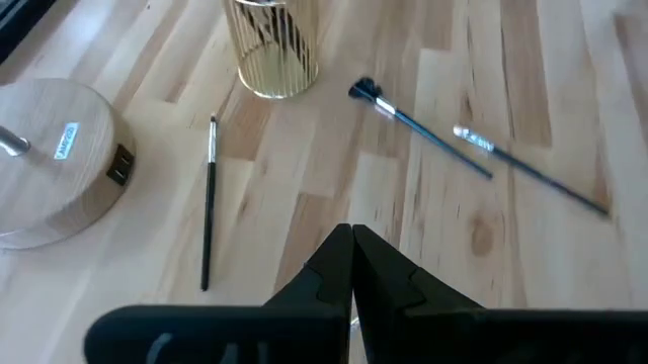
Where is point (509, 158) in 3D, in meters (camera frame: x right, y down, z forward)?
(0.167, -0.025, 0.296)

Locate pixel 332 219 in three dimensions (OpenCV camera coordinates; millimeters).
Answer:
(5, 28, 267)

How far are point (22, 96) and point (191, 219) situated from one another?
0.569ft

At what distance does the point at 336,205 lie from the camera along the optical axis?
0.273m

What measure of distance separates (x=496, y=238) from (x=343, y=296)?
246 mm

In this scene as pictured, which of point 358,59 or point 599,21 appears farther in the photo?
point 599,21

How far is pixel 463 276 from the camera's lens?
9.89 inches

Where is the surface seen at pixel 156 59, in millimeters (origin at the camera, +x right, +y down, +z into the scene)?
(-174, -129, 333)

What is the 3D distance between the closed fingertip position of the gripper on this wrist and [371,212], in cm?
16.4

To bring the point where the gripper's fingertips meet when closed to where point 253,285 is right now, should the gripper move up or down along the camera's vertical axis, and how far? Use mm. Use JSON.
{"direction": "down", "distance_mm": 56}

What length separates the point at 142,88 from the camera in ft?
1.038

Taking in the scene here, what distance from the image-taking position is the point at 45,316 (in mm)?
230

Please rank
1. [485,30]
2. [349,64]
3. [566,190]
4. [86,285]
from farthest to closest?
1. [485,30]
2. [349,64]
3. [566,190]
4. [86,285]

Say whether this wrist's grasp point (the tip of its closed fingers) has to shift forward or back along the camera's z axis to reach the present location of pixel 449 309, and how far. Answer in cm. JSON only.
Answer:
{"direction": "back", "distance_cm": 5.3}

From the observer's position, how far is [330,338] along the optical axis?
35 mm

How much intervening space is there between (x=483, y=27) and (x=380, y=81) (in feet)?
0.494

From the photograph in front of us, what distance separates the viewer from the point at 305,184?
0.280 meters

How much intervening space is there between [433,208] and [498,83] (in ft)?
0.538

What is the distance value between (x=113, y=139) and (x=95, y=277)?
10.6cm

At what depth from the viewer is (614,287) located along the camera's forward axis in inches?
9.85

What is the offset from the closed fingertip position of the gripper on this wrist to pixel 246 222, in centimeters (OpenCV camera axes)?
(-7.4, 1.1, 15.4)

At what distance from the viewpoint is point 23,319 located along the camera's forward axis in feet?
0.753

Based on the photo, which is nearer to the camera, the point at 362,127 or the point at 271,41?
the point at 271,41

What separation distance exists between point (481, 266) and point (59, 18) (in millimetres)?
488

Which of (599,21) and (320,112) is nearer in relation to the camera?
(320,112)

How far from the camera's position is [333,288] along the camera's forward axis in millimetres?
63

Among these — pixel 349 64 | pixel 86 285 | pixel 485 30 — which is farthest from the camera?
pixel 485 30
